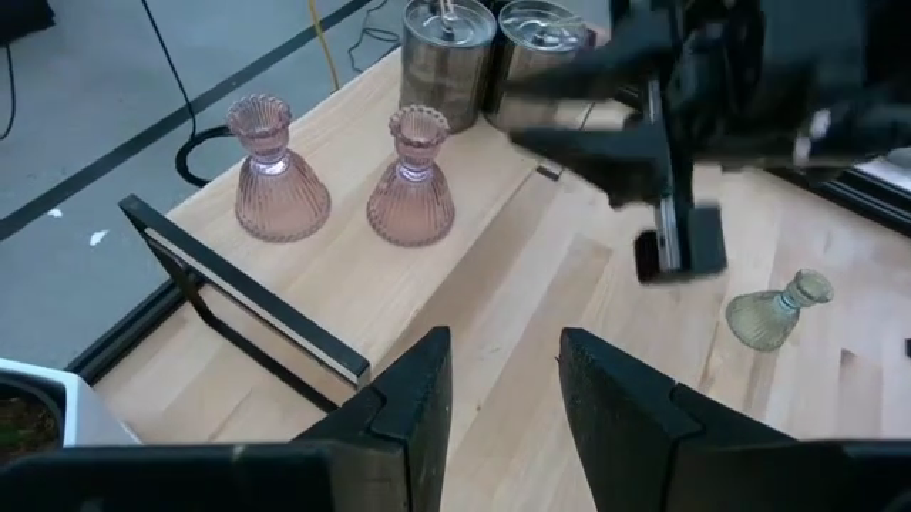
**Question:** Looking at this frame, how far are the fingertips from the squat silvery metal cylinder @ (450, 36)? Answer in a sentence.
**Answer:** Measured from the fingertips, the squat silvery metal cylinder @ (450, 36) is 32.4 cm away.

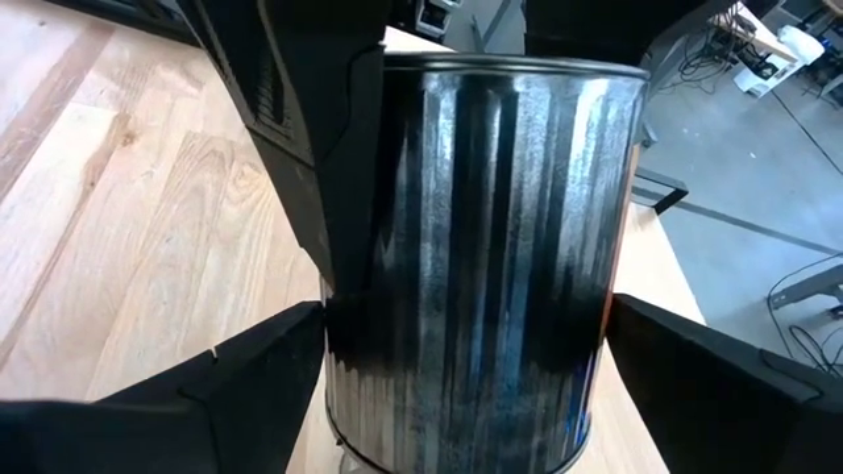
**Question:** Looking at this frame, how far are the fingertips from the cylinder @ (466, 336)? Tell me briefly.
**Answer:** Measured from the fingertips, the cylinder is 2.5 cm away.

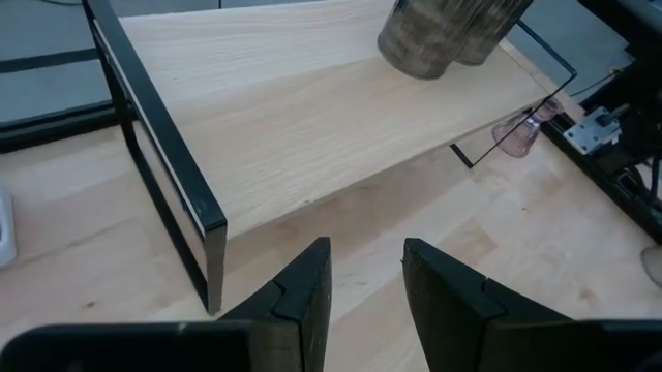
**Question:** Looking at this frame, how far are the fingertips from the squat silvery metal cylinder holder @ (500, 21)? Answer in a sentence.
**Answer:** Measured from the fingertips, the squat silvery metal cylinder holder @ (500, 21) is 28.9 cm away.

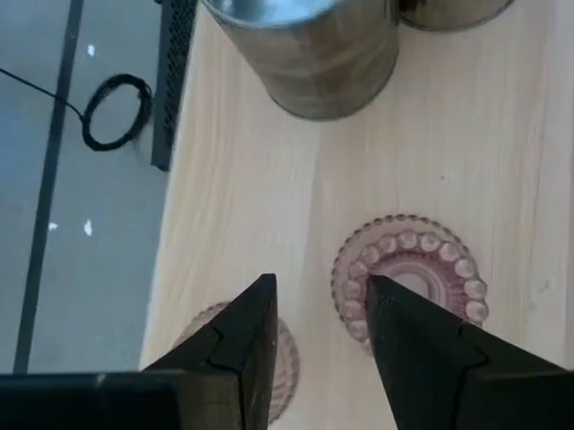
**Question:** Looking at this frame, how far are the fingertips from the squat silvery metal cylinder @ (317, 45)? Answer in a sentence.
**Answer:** Measured from the fingertips, the squat silvery metal cylinder @ (317, 45) is 8.7 cm away.

